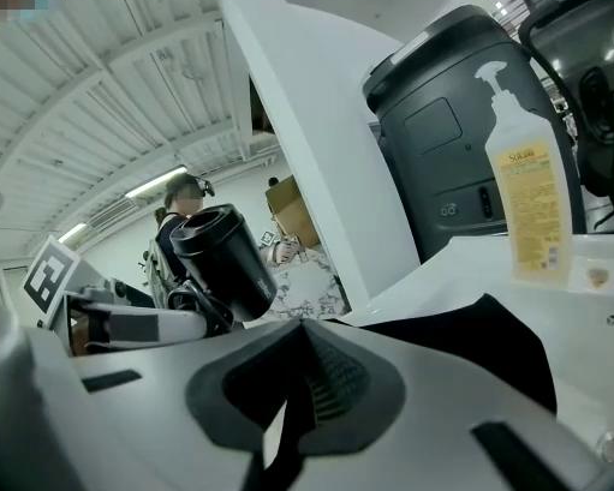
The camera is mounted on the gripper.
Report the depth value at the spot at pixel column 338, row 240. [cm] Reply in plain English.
Relative to the camera, the spot at pixel column 338, row 240 sits at a depth of 59.5 cm.
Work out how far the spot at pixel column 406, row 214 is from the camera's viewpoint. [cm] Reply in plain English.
The z-distance from the camera to the spot at pixel column 406, row 214 is 63.4 cm.
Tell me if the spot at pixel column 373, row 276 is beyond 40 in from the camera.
no
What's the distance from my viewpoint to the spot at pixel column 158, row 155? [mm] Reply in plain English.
The distance from the camera to the spot at pixel column 158, row 155 is 2164 mm.
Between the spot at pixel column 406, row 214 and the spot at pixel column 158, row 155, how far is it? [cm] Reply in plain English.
The vector from the spot at pixel column 158, row 155 to the spot at pixel column 406, row 214 has a length of 338.2 cm.
